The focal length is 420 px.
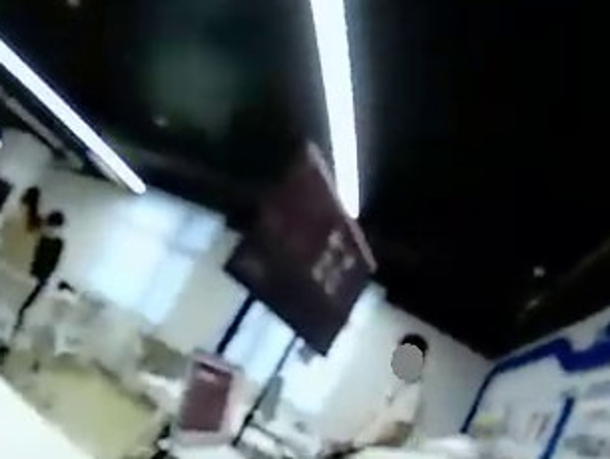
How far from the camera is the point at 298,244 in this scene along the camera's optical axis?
0.976 metres

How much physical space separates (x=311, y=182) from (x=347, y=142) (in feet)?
5.388

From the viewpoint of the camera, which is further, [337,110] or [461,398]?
[461,398]

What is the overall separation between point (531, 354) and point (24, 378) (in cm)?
430.2

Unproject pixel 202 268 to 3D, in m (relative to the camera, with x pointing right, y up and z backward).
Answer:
(-1.236, -0.445, -4.953)

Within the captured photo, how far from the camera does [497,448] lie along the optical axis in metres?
2.553

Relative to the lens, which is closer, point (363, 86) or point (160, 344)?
point (363, 86)

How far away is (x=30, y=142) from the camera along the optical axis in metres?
4.874

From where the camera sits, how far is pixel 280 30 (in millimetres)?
2591

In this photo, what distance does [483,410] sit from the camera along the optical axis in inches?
134.72

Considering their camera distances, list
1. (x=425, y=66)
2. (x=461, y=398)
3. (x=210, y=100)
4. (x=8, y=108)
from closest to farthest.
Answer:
(x=425, y=66), (x=210, y=100), (x=461, y=398), (x=8, y=108)

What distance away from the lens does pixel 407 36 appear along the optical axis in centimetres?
211.1

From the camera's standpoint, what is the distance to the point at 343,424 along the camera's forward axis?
4.018 m

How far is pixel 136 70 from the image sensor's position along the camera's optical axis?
3491mm

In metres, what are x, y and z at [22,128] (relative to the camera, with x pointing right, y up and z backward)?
(-3.665, 1.694, -4.663)

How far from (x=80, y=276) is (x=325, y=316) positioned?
4716mm

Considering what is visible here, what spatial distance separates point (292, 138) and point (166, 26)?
1450 millimetres

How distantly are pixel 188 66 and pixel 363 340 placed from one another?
130.32 inches

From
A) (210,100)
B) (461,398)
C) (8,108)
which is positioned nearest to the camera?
(210,100)

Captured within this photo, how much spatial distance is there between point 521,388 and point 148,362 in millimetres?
3793

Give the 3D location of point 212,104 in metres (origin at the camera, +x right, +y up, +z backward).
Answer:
(-0.795, 1.172, -3.629)

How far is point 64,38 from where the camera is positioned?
326.4 cm

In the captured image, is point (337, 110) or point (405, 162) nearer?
point (337, 110)
